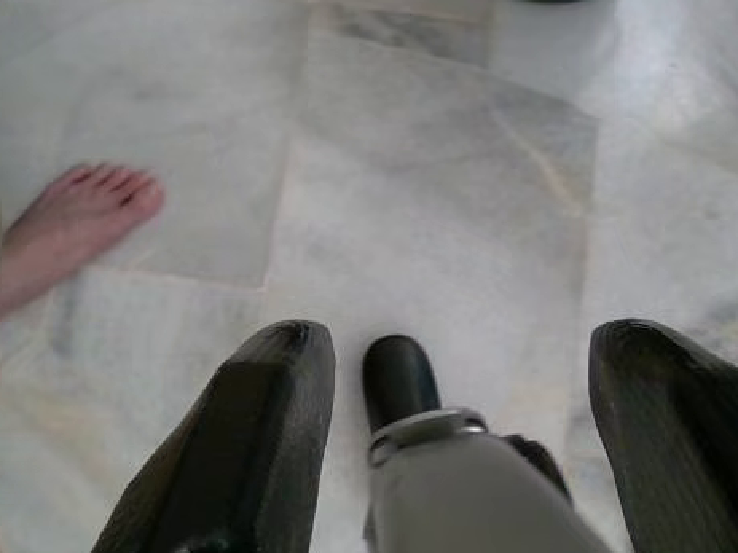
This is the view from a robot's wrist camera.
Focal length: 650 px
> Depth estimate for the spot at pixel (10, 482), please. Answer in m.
0.636 m.
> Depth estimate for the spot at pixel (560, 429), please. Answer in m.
0.628 m.
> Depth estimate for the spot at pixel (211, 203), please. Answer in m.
0.666 m.
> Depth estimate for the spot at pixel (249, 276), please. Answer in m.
0.656 m.
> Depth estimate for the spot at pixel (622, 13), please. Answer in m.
0.682 m.
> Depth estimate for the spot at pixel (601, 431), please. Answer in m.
0.102 m.
